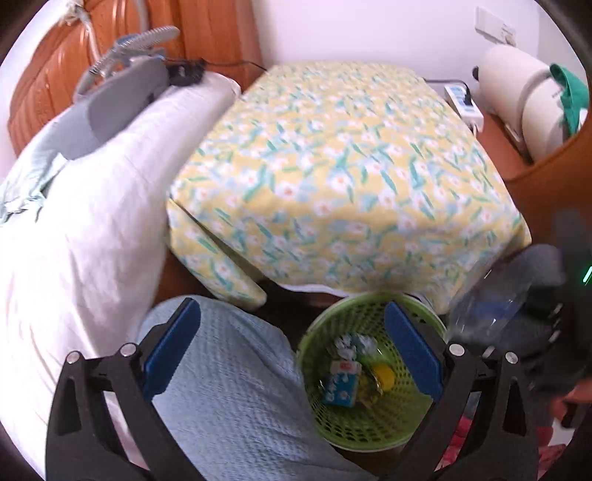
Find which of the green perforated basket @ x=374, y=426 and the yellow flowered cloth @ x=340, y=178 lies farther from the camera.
The green perforated basket.
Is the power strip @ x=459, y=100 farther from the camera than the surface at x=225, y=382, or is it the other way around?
The power strip @ x=459, y=100.
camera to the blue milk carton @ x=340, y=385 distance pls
42 centimetres.
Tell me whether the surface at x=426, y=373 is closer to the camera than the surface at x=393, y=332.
Yep.
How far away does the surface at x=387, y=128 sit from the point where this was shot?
24 centimetres.
